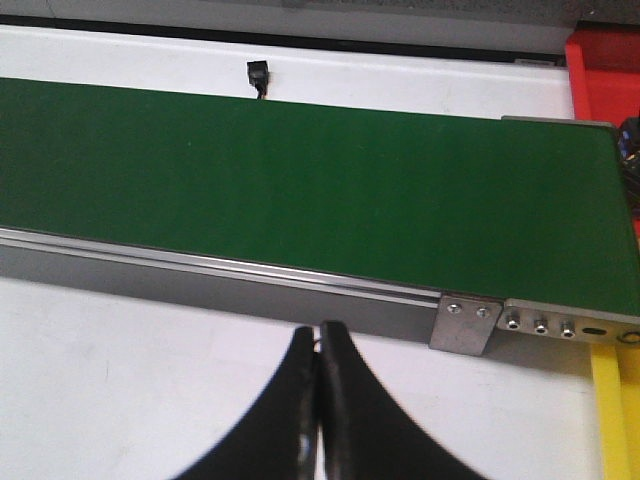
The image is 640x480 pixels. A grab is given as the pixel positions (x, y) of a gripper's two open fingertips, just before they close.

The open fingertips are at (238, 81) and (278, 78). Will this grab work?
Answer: Yes

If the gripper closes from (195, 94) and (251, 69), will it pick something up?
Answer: No

